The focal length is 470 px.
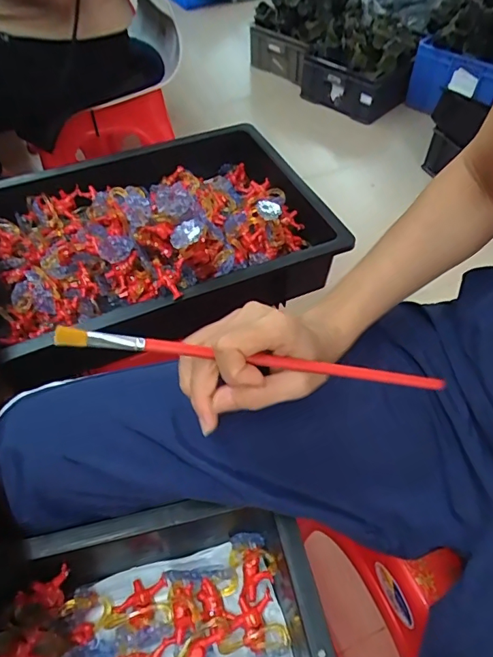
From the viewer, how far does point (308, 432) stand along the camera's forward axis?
0.368 m

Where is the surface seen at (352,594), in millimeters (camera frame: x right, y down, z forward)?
(188, 474, 839)

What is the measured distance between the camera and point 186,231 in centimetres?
50.5

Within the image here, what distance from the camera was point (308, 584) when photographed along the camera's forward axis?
1.132 ft

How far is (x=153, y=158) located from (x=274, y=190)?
0.684ft

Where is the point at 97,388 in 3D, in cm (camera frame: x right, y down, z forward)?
(-11.3, 4.6, 35.9)

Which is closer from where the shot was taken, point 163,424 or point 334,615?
point 163,424

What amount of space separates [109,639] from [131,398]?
0.207m

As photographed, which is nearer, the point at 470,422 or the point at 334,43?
the point at 470,422

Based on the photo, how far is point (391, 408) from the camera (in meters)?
0.378

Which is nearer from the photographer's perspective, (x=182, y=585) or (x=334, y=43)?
(x=182, y=585)

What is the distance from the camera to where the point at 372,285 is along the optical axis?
14.84 inches

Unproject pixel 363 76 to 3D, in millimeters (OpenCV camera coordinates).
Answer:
(455, -984, 1842)

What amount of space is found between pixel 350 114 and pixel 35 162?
1.270 metres

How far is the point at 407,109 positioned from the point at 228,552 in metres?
2.145

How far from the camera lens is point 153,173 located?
0.747 meters

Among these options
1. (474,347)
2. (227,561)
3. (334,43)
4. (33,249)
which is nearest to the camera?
(474,347)

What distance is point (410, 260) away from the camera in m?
0.389

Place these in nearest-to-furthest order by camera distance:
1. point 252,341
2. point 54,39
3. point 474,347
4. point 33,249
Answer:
point 252,341 → point 474,347 → point 33,249 → point 54,39

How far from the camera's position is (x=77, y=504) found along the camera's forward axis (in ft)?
1.130

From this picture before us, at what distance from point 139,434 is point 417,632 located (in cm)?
31.5

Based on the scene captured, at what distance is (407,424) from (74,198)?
563 mm

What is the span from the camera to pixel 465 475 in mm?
366
